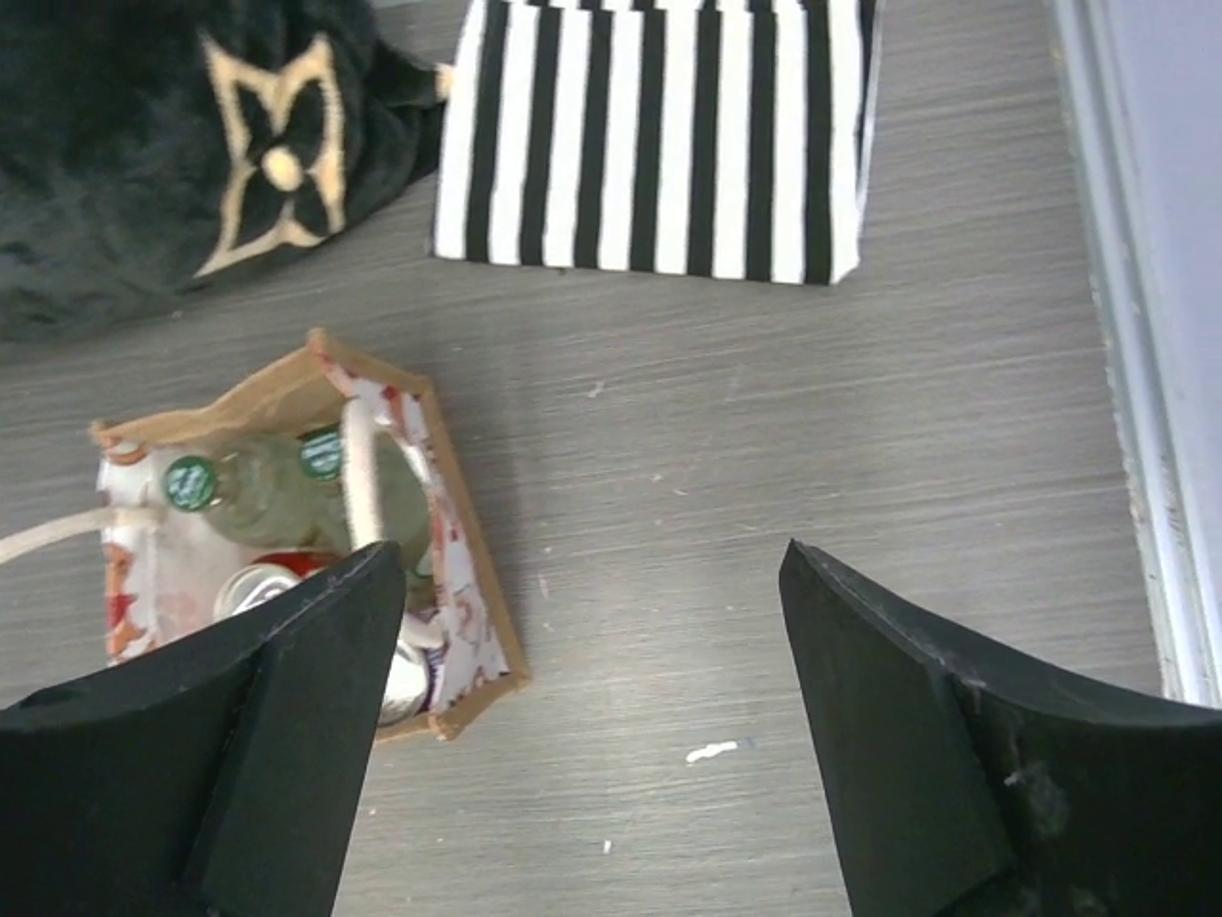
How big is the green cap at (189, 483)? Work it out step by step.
Actual size ~ 2.5 cm
Endpoints: (189, 457), (189, 511)
Size in pixels = 511 - 457 = 54 px
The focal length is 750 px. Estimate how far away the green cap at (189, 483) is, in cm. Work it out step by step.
Depth = focal length * actual size / size in pixels = 750 * 2.5 / 54 = 34.7 cm
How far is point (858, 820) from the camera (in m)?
0.107
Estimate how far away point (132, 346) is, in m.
0.546
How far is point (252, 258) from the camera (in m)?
0.474
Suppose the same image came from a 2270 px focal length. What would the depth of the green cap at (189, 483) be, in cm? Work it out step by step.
Depth = focal length * actual size / size in pixels = 2270 * 2.5 / 54 = 105.1 cm
